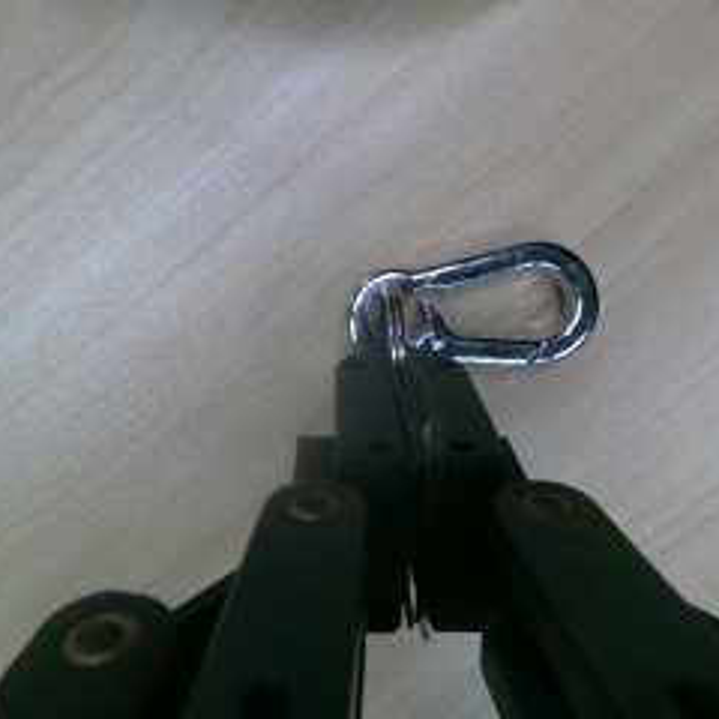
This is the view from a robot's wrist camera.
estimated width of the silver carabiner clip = 2.0cm
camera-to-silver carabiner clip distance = 12.5cm
